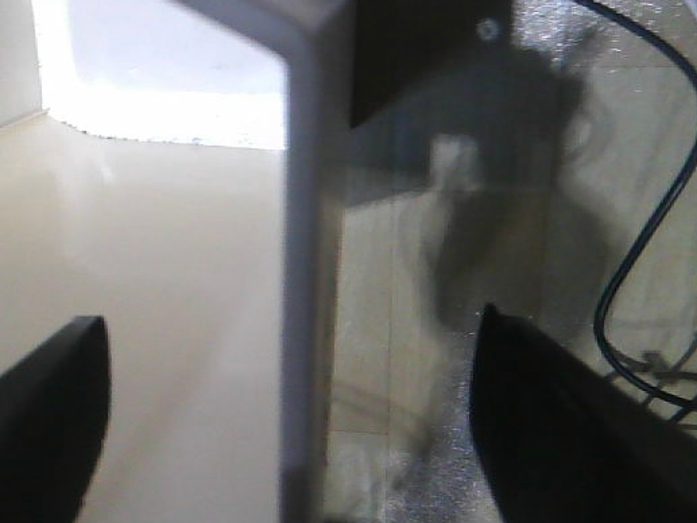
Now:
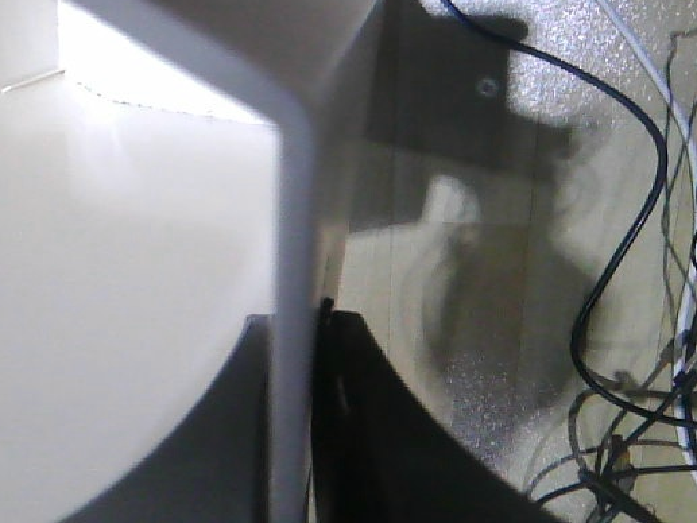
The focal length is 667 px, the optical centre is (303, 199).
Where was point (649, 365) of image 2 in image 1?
[682, 345]
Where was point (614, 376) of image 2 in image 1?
[642, 357]
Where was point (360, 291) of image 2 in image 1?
[360, 268]
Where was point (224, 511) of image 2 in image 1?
on the gripper
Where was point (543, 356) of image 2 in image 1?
[563, 336]
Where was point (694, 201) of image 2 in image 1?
out of view
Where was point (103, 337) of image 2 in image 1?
hidden
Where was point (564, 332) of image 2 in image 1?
[586, 309]
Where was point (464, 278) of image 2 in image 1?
[474, 252]
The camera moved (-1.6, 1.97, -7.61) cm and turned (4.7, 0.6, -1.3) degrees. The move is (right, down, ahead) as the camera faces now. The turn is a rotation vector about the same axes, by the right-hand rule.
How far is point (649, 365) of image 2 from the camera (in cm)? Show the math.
Same point in image 1: (682, 345)
Lens distortion: small
Without the rotation = (682, 345) rotated by (-4.7, -0.6, 1.3) degrees = (677, 411)
Parallax in y = 411 − 365 = 46 px
Pixels from centre = 411 − 199 = 212 px
Depth = (focal length × move down − pixels from centre × move ahead) ÷ parallax = (667 × 1.97 − 212 × (-7.61)) ÷ 46 = (1313.99 − (-1613.32)) ÷ 46 = 2927.31 ÷ 46 = 63.6 cm
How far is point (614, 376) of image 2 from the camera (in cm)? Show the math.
Same point in image 1: (642, 357)
Lens distortion: small
Without the rotation = (642, 357) rotated by (-4.7, -0.6, 1.3) degrees = (637, 423)
Parallax in y = 423 − 376 = 47 px
Pixels from centre = 423 − 199 = 224 px
Depth = (focal length × move down − pixels from centre × move ahead) ÷ parallax = (667 × 1.97 − 224 × (-7.61)) ÷ 47 = (1313.99 − (-1704.64)) ÷ 47 = 3018.63 ÷ 47 = 64.2 cm
